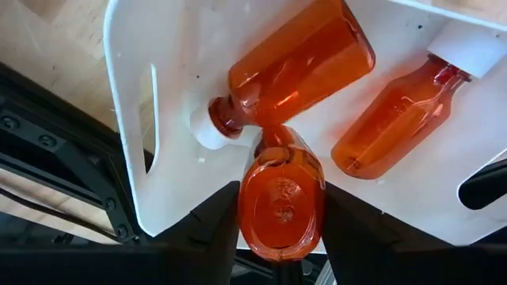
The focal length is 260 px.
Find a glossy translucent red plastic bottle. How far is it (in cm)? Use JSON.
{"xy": [280, 201], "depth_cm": 8.9}
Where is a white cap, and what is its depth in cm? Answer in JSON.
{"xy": [469, 44], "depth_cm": 12.7}
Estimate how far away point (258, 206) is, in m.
0.089
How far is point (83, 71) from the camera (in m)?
0.163
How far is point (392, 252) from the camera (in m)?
0.055
